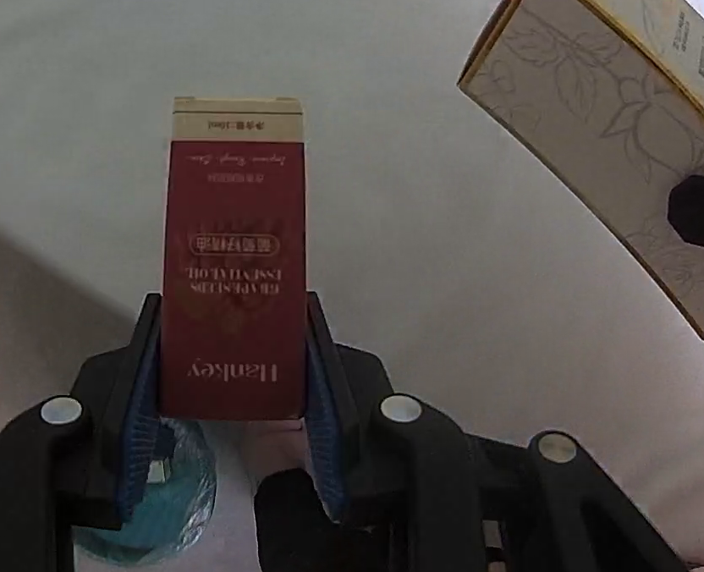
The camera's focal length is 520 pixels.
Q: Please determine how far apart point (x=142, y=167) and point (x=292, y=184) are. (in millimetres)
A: 93
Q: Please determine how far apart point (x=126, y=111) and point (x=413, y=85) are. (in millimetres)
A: 116
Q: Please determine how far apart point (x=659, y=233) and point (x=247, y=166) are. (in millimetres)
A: 117
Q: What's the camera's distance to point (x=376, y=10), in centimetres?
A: 20.3
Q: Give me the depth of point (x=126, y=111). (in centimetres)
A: 17.1
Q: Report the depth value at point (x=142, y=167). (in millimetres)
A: 170
